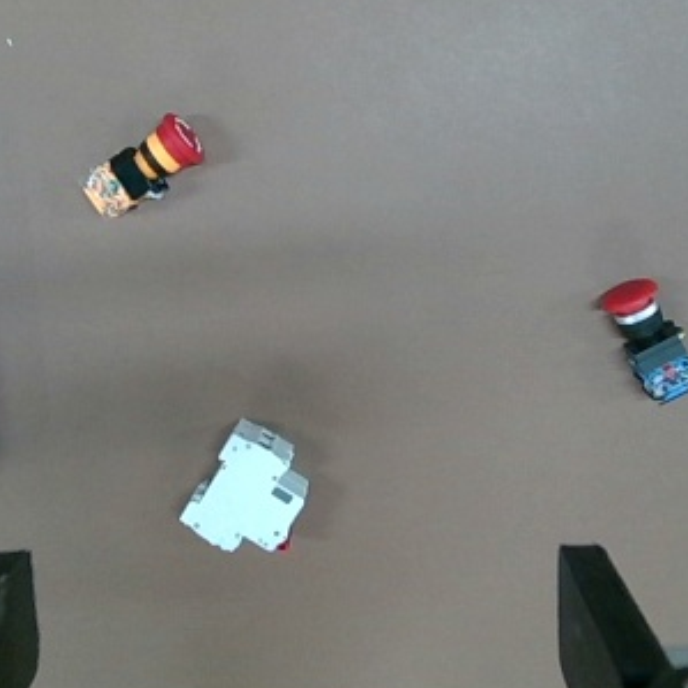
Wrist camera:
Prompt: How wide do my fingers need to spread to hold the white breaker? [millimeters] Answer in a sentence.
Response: Width-wise, the white breaker comes in at 63 mm.

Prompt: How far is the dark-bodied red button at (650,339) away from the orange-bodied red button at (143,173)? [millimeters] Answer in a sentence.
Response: Between the dark-bodied red button at (650,339) and the orange-bodied red button at (143,173), the distance is 348 mm.

